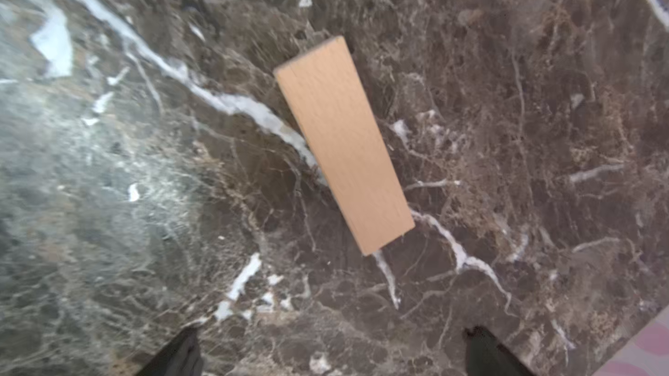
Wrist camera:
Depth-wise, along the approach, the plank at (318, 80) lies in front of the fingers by 2 in.
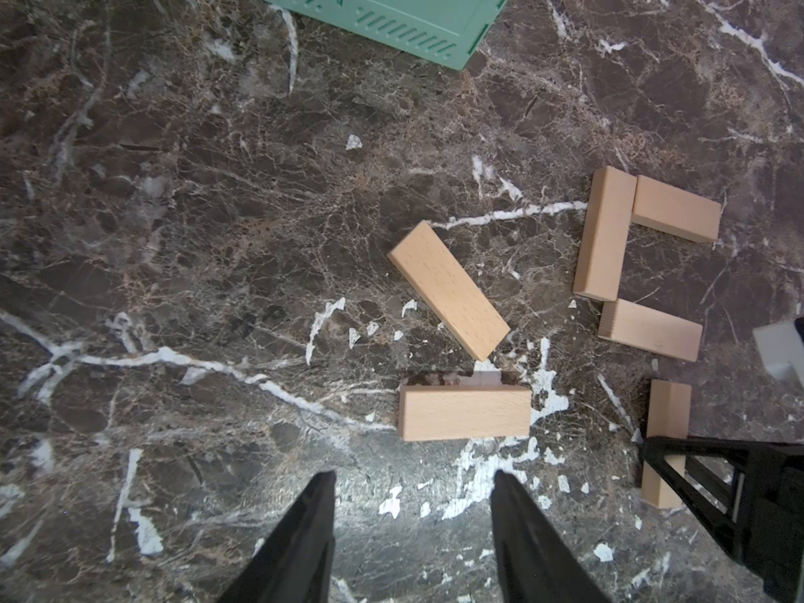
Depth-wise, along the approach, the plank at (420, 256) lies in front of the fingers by 5 in.
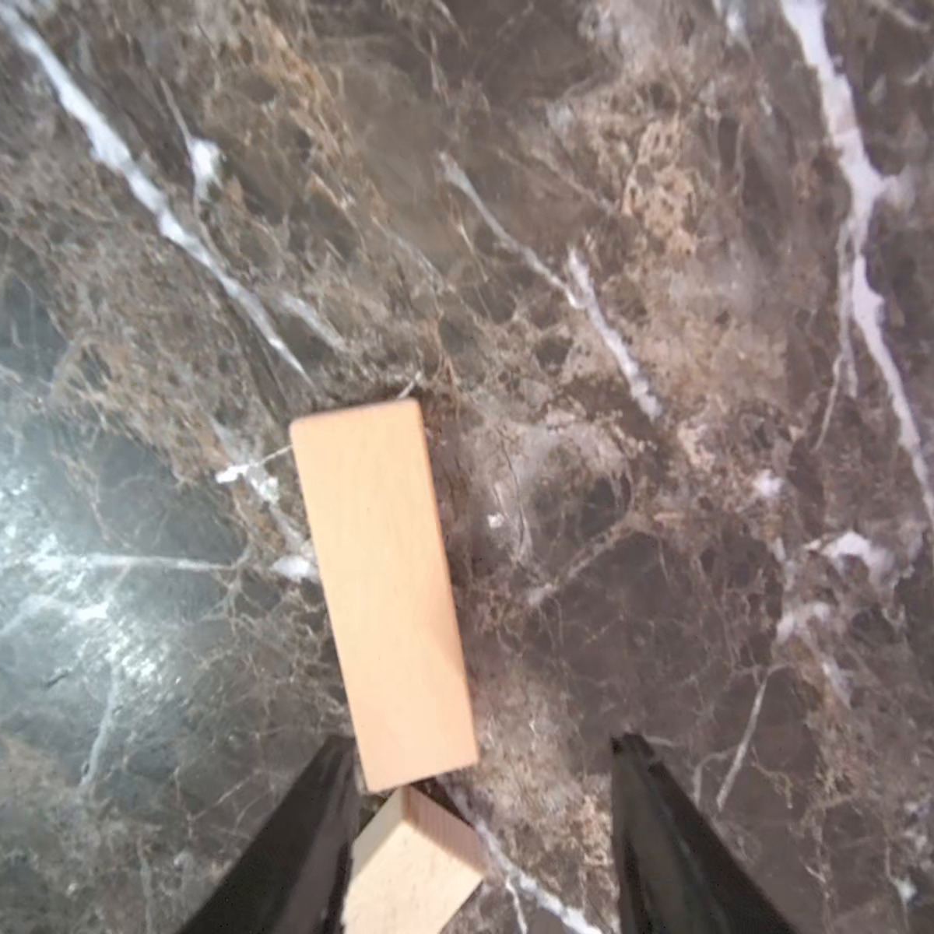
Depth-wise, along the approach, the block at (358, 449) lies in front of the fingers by 2 in.
